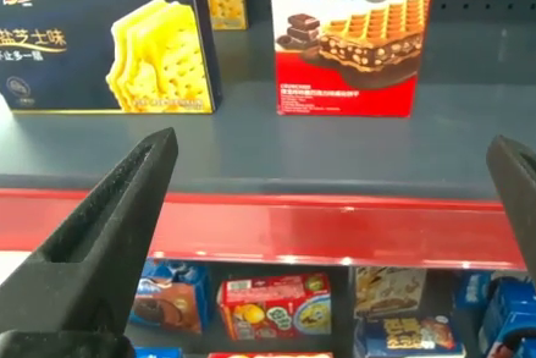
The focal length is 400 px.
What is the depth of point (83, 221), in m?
0.086
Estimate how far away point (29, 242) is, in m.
0.259
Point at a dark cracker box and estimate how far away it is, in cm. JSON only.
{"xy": [93, 34], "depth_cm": 26.6}
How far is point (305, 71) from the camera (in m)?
0.271
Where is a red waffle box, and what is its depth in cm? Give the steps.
Pixel: (352, 27)
Edge pixels: (274, 30), (426, 30)
Span in the image = 426 - 274 = 152 px
Actual span ~ 9.6 cm
Depth = focal length * actual span / span in the image = 400 * 9.6 / 152 = 25.3 cm
